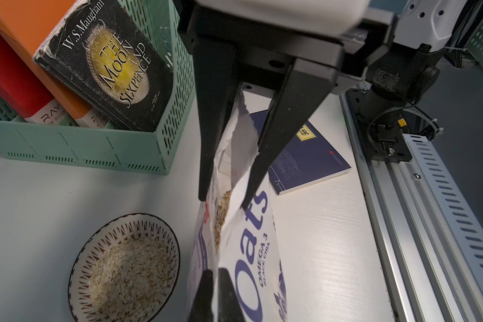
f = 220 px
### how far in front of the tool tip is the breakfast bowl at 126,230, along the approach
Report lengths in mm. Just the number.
131

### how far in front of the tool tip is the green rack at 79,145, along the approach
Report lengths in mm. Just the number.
245

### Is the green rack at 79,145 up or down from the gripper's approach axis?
down

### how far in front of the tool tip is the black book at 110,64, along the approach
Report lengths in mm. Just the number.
257

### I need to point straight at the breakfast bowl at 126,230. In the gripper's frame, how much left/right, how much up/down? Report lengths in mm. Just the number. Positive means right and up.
[-106, -112]

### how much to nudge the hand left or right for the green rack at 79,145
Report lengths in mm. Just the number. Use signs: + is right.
-213

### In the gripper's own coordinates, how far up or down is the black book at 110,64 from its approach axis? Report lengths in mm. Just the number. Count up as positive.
48

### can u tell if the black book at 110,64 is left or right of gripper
left

